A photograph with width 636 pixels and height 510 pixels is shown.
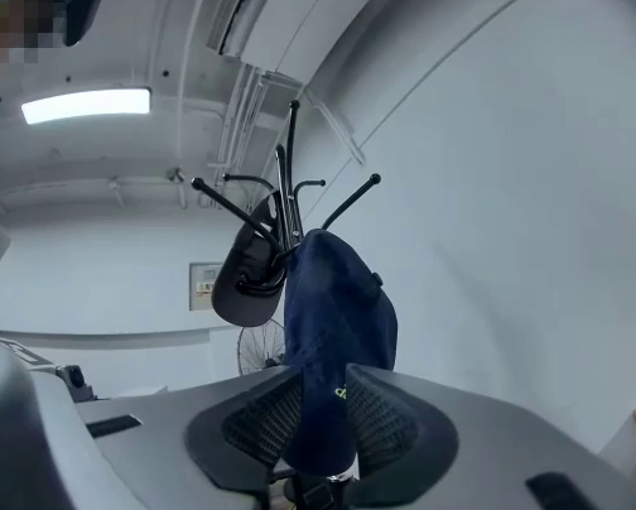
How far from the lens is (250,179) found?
0.490 metres

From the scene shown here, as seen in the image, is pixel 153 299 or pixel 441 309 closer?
pixel 441 309

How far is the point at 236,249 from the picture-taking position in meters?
0.407

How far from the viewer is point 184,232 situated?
209.4 cm

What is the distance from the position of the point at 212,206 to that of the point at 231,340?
5.663ft

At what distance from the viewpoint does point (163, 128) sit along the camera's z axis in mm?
1311

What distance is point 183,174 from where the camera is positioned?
5.524ft

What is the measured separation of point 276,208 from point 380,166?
0.720m

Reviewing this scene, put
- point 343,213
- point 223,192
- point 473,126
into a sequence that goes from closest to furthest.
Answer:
point 473,126, point 343,213, point 223,192

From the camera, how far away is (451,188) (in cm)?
61.7

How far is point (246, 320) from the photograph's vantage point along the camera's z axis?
14.06 inches

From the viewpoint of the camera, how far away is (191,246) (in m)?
2.073

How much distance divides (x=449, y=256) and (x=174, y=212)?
2820 mm

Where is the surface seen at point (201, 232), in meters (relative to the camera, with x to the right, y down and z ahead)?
(-1.465, -0.294, 2.189)

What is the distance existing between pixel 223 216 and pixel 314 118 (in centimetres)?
167.0

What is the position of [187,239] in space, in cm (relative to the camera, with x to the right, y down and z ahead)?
(-159.9, -21.3, 208.3)

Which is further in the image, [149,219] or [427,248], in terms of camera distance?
[149,219]
